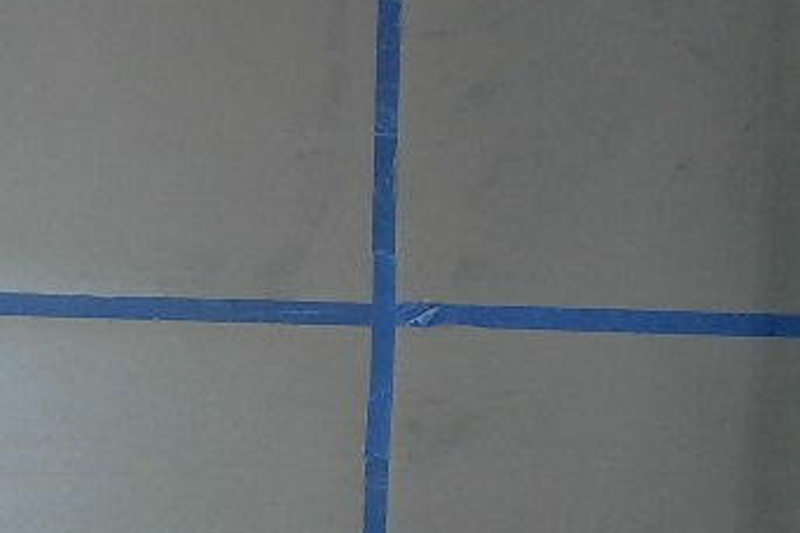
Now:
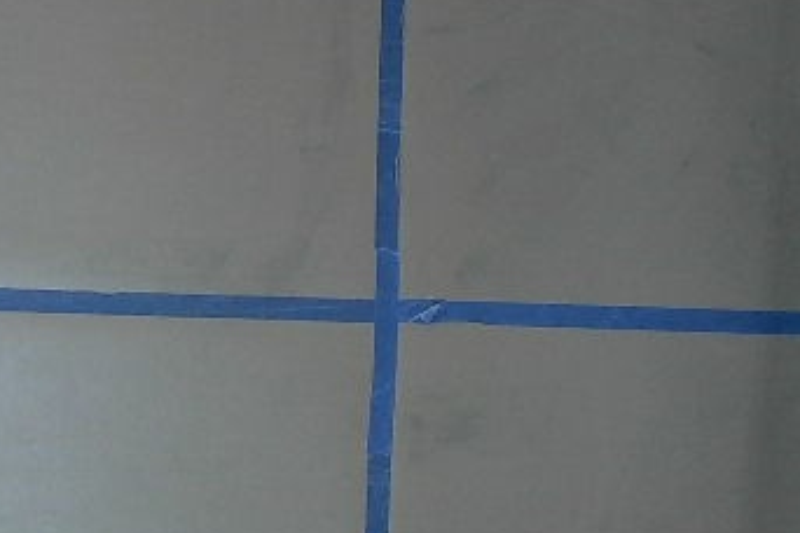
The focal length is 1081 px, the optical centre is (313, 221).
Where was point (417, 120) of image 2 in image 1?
[414, 124]
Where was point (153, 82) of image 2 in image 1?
[150, 87]
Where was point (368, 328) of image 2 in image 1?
[365, 331]
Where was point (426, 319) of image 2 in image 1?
[423, 322]
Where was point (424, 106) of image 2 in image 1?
[421, 110]
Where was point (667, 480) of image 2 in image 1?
[664, 482]
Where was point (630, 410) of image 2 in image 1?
[626, 413]
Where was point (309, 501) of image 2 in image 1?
[307, 504]
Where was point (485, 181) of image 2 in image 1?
[482, 185]
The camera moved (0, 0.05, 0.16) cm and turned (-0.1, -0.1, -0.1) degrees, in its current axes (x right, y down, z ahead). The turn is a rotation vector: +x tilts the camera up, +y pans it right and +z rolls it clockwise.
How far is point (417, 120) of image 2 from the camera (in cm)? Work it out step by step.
In image 1: (414, 124)
Lens distortion: small
With the camera's turn undone = (414, 124) rotated by (0.1, 0.1, 0.1) degrees = (416, 122)
Parallax in y = 122 - 120 = 2 px, too small to triangulate
Depth ≈ 45.9 cm
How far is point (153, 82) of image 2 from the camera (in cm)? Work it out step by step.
In image 1: (150, 87)
Lens distortion: small
With the camera's turn undone = (150, 87) rotated by (0.1, 0.1, 0.1) degrees = (152, 85)
Parallax in y = 85 - 82 = 3 px, too small to triangulate
Depth ≈ 46.2 cm
